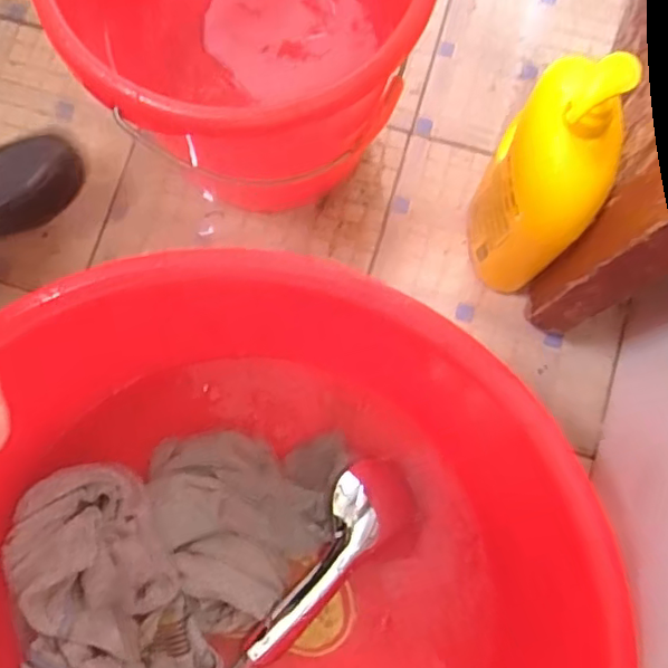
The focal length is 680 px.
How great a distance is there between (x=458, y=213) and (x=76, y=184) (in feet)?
1.332

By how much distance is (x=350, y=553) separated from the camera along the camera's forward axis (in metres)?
0.661

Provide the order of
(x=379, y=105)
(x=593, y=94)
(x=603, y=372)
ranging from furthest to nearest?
1. (x=603, y=372)
2. (x=379, y=105)
3. (x=593, y=94)

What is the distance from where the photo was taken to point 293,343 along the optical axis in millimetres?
643

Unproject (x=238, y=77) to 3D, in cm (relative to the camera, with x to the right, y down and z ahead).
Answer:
(-8.6, -23.0, 60.8)

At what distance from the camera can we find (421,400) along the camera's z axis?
2.140 feet

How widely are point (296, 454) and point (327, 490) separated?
0.155ft

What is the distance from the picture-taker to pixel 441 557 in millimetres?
668

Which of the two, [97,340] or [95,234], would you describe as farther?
[95,234]

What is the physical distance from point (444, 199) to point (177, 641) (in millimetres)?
534

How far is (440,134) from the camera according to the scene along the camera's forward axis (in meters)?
0.780

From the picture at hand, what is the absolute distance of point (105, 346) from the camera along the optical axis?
583 millimetres

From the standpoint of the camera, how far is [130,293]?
1.749 ft

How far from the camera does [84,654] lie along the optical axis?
634 millimetres

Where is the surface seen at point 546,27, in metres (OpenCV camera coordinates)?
(0.254, -0.366, 0.809)

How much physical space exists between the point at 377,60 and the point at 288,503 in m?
0.407

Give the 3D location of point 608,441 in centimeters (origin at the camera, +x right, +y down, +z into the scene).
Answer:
(27.3, 10.7, 67.5)

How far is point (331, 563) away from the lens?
648 mm

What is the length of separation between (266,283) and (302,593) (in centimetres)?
30.9

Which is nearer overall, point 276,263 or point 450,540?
point 276,263

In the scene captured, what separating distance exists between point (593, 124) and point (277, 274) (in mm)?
263

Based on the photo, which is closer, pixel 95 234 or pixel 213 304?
pixel 213 304

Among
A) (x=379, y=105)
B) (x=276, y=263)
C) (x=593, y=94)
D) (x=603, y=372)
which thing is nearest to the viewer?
(x=593, y=94)
